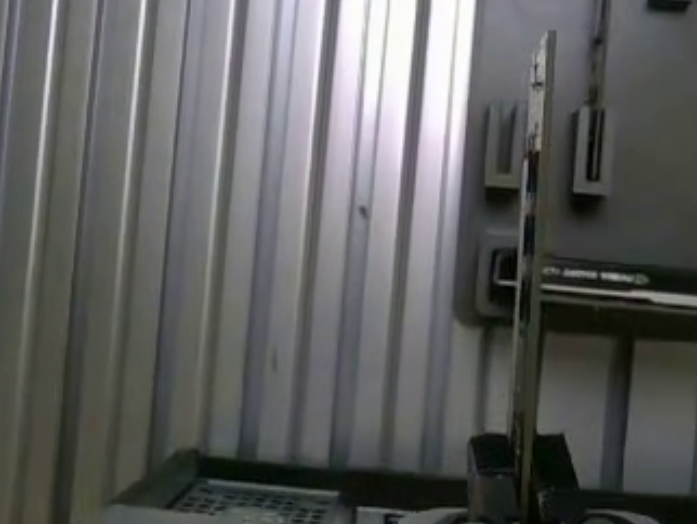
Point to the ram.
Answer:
(535, 226)

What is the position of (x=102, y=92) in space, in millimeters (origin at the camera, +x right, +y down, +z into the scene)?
(-108, -76, 388)

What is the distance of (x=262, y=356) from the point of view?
15.04 inches

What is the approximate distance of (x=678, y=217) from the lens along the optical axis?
1.137ft

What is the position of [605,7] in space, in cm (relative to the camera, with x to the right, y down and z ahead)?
(10.7, -10.6, 34.2)

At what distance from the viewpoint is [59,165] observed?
39.0 cm

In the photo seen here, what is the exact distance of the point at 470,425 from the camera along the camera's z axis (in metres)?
0.372

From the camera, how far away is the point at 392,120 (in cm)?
37.1

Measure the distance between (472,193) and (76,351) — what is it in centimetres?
18.7

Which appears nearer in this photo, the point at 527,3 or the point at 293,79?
the point at 527,3

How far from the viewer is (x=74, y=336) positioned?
0.392 meters

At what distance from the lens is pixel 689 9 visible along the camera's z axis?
13.45 inches

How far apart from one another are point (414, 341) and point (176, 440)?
0.113 m

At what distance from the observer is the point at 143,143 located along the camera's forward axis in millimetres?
386

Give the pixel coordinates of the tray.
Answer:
[687,115]

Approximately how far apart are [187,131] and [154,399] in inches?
4.67

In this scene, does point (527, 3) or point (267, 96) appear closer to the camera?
point (527, 3)

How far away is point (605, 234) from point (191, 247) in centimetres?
17.9
